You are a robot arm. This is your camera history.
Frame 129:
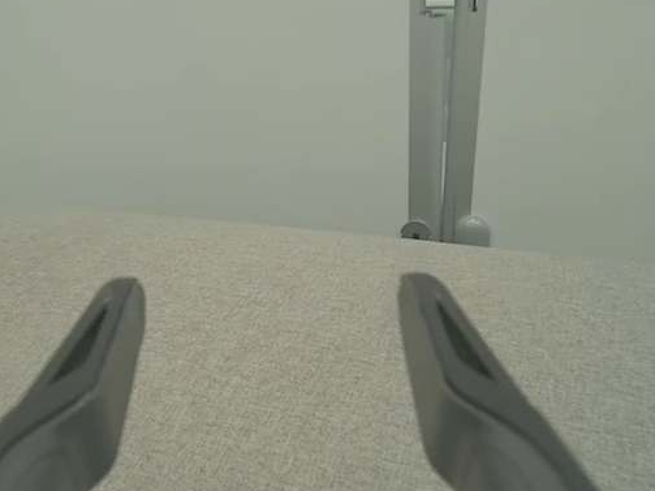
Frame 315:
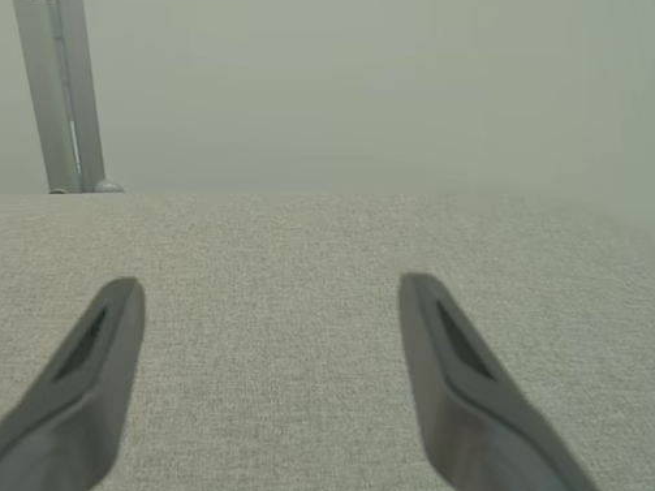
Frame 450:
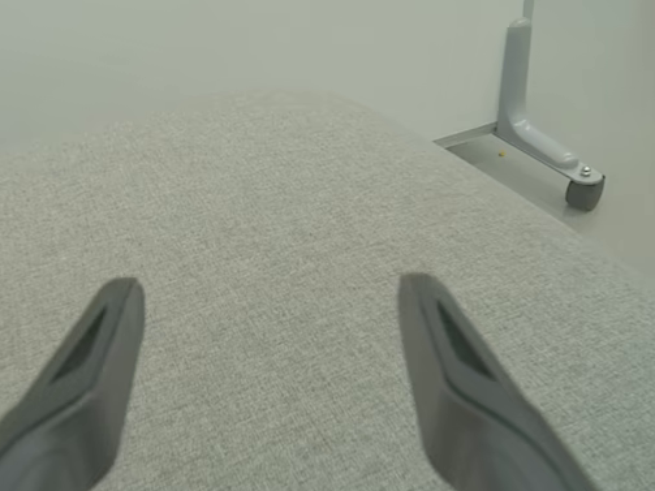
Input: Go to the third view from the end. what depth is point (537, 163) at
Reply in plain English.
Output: Depth: 72.3 cm.
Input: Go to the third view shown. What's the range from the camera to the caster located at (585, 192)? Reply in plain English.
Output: It's roughly 102.7 cm from the lens.
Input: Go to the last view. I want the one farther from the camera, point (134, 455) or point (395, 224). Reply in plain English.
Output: Point (395, 224) is further away.
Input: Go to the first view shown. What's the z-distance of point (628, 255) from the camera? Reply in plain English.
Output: That's 73.6 cm.
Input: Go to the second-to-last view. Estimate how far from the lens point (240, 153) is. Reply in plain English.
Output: Looks like 80.7 cm.
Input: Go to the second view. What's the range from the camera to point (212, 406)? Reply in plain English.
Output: I'd say 27.6 cm.
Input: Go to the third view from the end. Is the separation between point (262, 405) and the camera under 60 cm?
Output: Yes
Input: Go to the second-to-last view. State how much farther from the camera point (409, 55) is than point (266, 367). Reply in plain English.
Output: I'd say 46.7 cm.
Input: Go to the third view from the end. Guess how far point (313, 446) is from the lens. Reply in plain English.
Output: It's about 27.3 cm away.
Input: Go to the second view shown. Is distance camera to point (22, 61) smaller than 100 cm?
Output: Yes
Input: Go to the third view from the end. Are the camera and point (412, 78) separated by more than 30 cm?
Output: Yes
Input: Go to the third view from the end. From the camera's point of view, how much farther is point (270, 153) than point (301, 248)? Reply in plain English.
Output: Point (270, 153) sits 33.8 cm further back.
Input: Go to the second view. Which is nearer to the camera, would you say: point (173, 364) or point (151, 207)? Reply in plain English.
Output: Point (173, 364), I think.
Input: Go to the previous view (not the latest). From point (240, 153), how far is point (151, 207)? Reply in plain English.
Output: Around 36.1 cm.
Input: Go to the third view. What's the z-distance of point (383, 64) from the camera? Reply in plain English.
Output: 94.2 cm or so.
